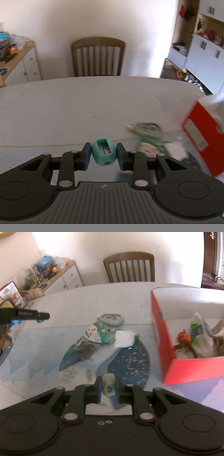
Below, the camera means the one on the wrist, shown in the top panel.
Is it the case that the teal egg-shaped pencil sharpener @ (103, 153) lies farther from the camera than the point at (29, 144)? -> no
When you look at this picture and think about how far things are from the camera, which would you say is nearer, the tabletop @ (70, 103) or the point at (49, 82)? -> the tabletop @ (70, 103)
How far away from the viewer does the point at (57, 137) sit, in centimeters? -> 30.5 cm
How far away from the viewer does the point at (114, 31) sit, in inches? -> 37.8 in
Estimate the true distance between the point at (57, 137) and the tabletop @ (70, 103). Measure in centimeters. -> 12.9 cm
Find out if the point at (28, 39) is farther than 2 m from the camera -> no
